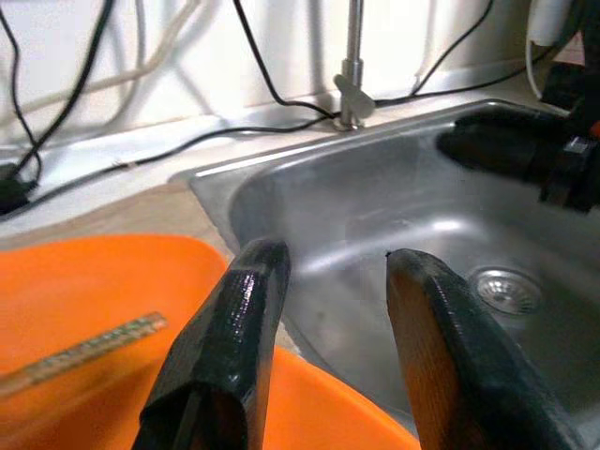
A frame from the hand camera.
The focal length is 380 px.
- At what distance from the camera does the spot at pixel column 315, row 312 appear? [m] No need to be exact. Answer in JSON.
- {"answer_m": 0.49}
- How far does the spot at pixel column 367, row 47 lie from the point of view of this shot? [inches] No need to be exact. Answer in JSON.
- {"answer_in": 21}
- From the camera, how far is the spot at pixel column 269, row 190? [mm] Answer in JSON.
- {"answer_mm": 442}
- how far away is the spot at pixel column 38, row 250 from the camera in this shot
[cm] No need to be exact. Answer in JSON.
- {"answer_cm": 31}
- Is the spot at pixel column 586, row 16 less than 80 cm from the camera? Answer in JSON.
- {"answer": true}
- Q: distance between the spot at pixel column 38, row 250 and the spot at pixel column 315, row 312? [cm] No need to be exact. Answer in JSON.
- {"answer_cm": 31}
